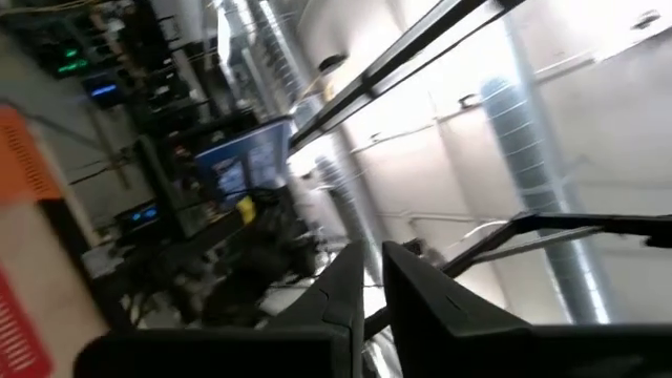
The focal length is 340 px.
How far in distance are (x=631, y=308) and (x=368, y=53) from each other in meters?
2.922

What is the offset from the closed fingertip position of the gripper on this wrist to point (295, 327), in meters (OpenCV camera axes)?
(-0.018, 0.004, -0.051)

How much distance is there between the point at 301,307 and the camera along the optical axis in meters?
0.066

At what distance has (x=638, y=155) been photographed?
6.209ft

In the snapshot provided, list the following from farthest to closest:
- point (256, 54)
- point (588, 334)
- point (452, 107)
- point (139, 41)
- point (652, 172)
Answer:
point (256, 54) → point (139, 41) → point (452, 107) → point (652, 172) → point (588, 334)

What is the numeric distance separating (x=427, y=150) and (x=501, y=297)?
5.004 ft

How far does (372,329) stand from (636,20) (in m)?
1.977

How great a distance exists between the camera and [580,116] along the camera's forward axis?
202.9 centimetres

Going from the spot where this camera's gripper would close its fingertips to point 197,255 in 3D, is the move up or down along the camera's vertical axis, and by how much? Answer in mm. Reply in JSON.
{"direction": "down", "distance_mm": 112}

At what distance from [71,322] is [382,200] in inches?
146.13

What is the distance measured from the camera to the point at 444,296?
69 mm

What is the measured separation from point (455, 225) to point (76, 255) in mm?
3118

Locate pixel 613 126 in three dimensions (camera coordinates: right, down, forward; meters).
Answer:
(1.576, -0.378, 1.927)

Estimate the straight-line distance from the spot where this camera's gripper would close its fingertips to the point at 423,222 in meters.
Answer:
3.672

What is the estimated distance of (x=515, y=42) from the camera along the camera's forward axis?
78.69 inches

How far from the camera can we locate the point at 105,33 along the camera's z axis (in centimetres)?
388.9

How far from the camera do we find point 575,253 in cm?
216.3

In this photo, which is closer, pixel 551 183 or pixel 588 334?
pixel 588 334

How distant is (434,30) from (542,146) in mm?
964

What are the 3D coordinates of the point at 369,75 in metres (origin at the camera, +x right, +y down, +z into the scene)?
(0.214, -0.826, 2.388)

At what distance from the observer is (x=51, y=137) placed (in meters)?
3.039

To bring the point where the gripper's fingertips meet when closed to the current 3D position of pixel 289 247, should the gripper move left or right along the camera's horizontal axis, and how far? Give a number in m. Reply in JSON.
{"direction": "left", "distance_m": 0.087}

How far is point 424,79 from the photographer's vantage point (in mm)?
2858

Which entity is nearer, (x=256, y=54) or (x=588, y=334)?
(x=588, y=334)

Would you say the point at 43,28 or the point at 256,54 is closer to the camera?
the point at 43,28

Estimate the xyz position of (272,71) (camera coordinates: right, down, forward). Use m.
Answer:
(-0.939, -1.711, 4.815)

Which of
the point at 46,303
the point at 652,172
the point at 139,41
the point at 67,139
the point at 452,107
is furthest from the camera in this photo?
the point at 139,41
